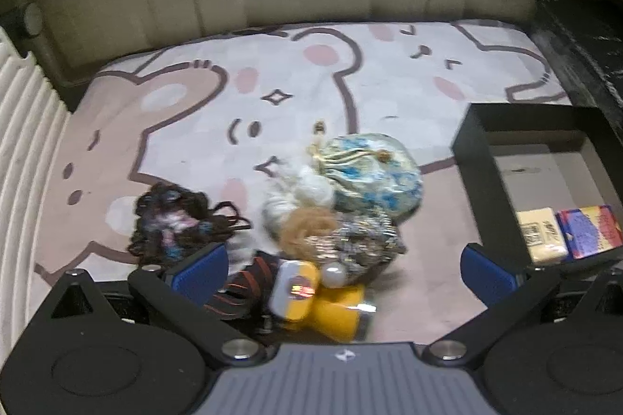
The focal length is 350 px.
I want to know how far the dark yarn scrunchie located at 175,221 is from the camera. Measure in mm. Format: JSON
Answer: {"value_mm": 255}
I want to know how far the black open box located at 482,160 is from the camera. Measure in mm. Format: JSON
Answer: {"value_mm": 307}
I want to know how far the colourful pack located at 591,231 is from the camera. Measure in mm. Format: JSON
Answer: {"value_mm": 298}
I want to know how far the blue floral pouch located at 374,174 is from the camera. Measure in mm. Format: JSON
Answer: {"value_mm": 312}
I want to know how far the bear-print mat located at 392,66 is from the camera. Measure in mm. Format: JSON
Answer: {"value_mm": 453}
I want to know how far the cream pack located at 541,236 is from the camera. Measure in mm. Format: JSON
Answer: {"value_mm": 287}
